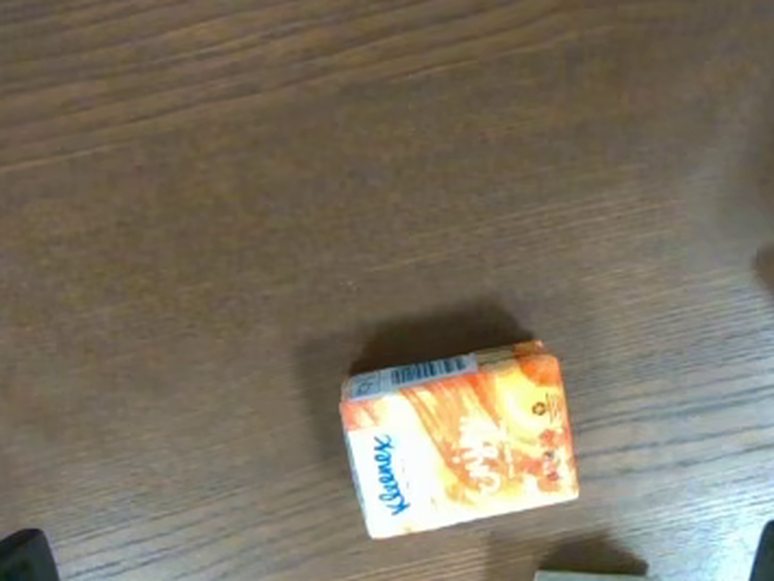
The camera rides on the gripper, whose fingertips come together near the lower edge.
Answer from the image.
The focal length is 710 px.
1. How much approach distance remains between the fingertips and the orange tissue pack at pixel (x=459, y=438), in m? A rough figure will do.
The orange tissue pack at pixel (x=459, y=438): 0.13 metres.
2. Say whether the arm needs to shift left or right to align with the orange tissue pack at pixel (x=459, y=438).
Right, that's it.
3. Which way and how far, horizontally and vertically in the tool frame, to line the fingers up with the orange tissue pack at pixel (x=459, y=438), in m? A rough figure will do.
You'd move 0.02 metres to the right and 0.07 metres down.
